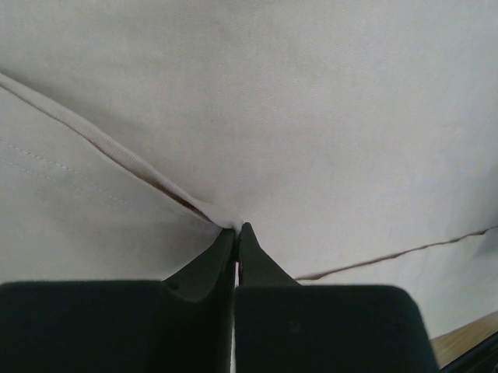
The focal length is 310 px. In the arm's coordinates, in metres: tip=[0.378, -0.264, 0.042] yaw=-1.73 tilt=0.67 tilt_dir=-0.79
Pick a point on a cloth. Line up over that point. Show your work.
Cloth: at (332, 123)
Going straight down, the gripper lands at: (224, 214)
Error right in the image ≈ 0.070 m
Error up in the image ≈ 0.045 m
Image right, in the arm's axes = (cos(yaw), sin(yaw)) = (cos(-1.73), sin(-1.73)) = (-0.159, -0.987)
Image up, in the arm's axes = (-sin(yaw), cos(yaw)) = (0.987, -0.159)
Move = error right · image right + error up · image up = 0.070 · (-0.159, -0.987) + 0.045 · (0.987, -0.159) = (0.033, -0.076) m
New position = tip + move = (0.378, -0.264) + (0.033, -0.076) = (0.411, -0.340) m
Distance to move = √(0.033² + (-0.076)²) = 0.083 m
Lined up before moving (within 0.02 m)? 0.083 ≥ 0.02, so no
